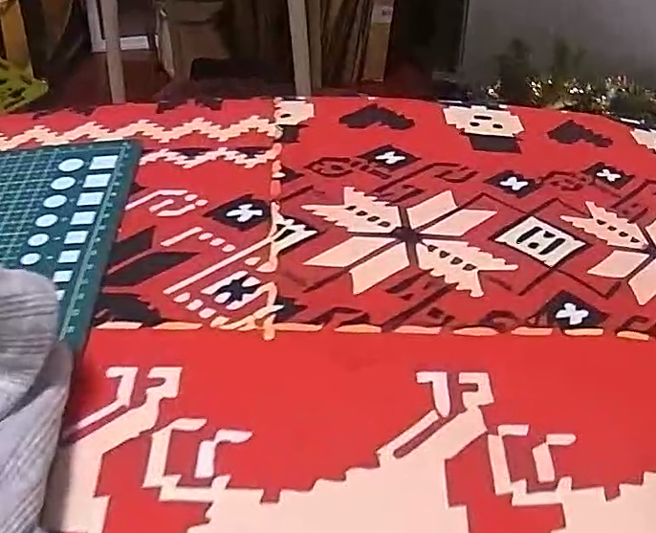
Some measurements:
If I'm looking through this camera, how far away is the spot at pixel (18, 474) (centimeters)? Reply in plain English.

Depth: 19.6 centimetres.

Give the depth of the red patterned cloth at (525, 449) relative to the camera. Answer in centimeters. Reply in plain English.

About 23.1 centimetres.

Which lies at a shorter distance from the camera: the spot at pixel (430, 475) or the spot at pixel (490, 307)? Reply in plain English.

The spot at pixel (430, 475) is nearer.

